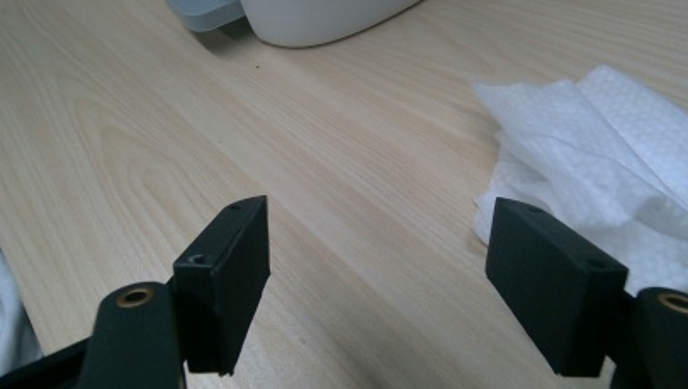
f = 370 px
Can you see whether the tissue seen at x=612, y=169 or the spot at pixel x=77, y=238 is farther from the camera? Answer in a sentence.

Checking the tissue seen at x=612, y=169 against the spot at pixel x=77, y=238, the farther from the camera turns out to be the spot at pixel x=77, y=238.

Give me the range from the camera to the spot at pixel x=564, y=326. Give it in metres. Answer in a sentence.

From where the picture was taken, the spot at pixel x=564, y=326 is about 0.066 m away.

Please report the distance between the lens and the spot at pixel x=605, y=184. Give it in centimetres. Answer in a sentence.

The z-distance from the camera to the spot at pixel x=605, y=184 is 11.6 cm.

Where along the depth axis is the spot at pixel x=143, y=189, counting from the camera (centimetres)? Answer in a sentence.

The z-distance from the camera to the spot at pixel x=143, y=189 is 18.2 cm.

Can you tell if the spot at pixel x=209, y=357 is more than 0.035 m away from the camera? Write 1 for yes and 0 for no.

1

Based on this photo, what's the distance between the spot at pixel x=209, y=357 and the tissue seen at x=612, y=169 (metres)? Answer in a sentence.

Taking depth into account, the spot at pixel x=209, y=357 and the tissue seen at x=612, y=169 are 0.126 m apart.

